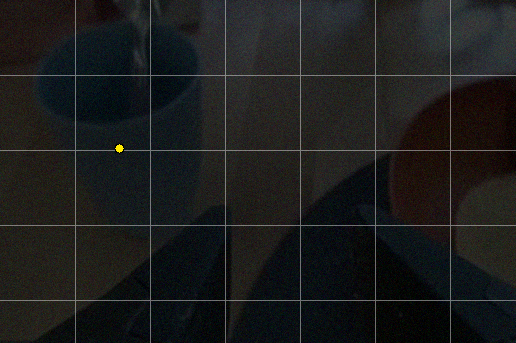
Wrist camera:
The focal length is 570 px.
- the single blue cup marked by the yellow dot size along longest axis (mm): 109
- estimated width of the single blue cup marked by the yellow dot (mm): 68
